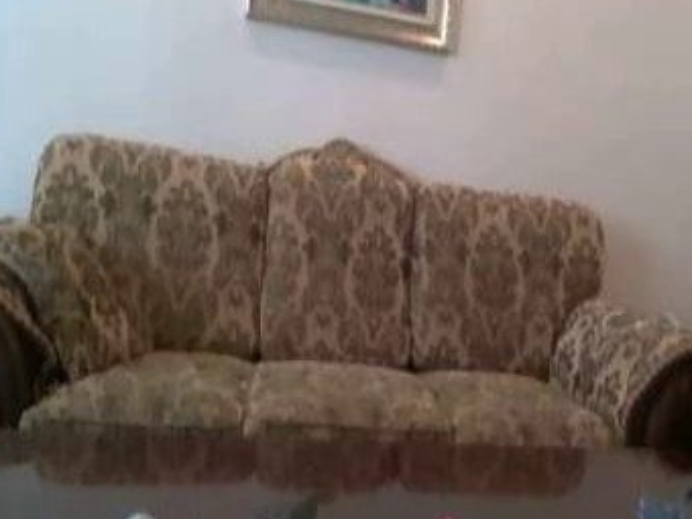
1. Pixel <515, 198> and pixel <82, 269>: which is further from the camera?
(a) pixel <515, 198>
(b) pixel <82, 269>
(a)
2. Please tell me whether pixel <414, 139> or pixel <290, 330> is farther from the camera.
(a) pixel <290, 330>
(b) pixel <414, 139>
(b)
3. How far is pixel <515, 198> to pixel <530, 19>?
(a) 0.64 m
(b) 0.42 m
(a)
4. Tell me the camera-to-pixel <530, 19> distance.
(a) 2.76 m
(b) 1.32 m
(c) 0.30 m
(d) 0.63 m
(a)
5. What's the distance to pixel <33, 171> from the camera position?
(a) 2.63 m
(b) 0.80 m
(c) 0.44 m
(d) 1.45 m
(a)
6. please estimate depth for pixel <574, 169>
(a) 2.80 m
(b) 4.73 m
(a)
